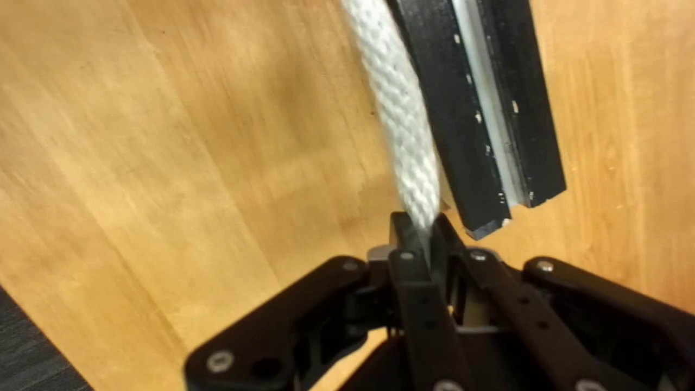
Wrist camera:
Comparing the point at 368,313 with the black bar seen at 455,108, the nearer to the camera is the point at 368,313.
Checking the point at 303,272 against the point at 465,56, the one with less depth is the point at 465,56.
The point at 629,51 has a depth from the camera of 11.6 inches.
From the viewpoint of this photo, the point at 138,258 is 10.0 inches away.
